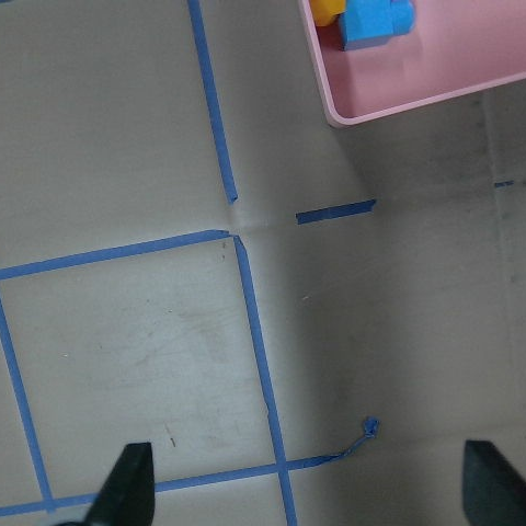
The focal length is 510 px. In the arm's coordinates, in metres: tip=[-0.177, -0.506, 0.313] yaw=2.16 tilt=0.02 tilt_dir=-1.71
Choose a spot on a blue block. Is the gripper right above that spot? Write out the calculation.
Blue block: pixel (369, 22)
Going straight down, the gripper lands at: (291, 291)
Offset right in the image ≈ 0.064 m
Offset up in the image ≈ 0.224 m
Image right, in the arm's axes = (cos(yaw), sin(yaw)) = (cos(2.16), sin(2.16)) = (-0.556, 0.831)
Image up, in the arm's axes = (-sin(yaw), cos(yaw)) = (-0.831, -0.556)
Move = offset right * image right + offset up * image up = 0.064 * (-0.556, 0.831) + 0.224 * (-0.831, -0.556) = (-0.222, -0.071) m
Goal = tip + move = (-0.177, -0.506) + (-0.222, -0.071) = (-0.399, -0.577) m
Distance to move = sqrt((-0.222)^2 + (-0.071)^2) = 0.233 m
Lined up (within 0.02 m)? 0.233 >= 0.02, so no
